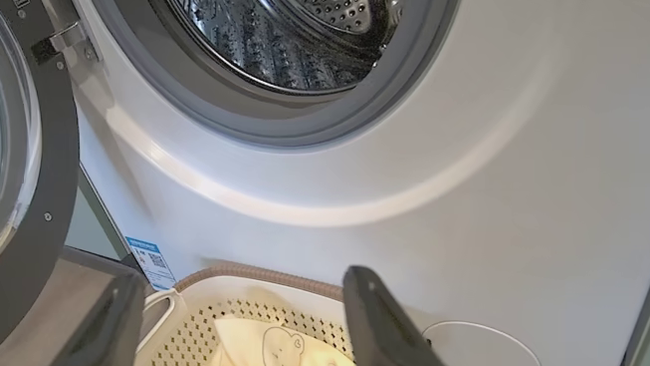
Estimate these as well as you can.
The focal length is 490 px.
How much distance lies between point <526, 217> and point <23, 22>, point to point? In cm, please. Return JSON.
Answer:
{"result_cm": 44.2}
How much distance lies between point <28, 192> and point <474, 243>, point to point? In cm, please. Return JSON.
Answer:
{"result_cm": 40.2}
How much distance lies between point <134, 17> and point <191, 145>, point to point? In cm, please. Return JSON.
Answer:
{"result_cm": 13.1}
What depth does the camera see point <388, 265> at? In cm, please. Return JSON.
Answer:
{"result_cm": 44.9}
